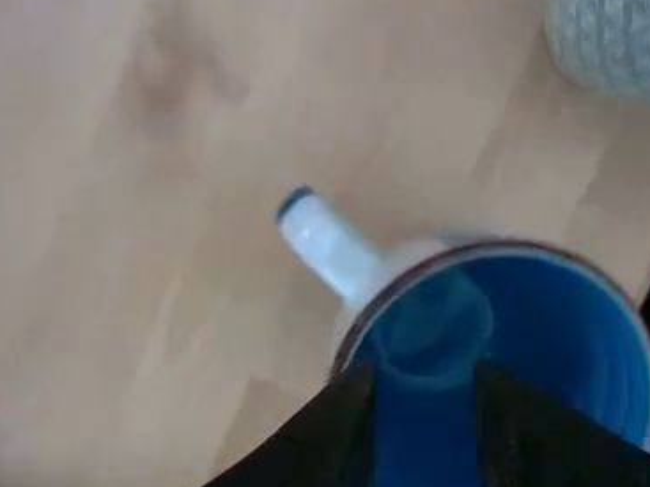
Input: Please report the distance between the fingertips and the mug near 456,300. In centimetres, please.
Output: approximately 13.3 cm
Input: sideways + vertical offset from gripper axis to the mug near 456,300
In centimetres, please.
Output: 2.6 cm right, 3.4 cm down
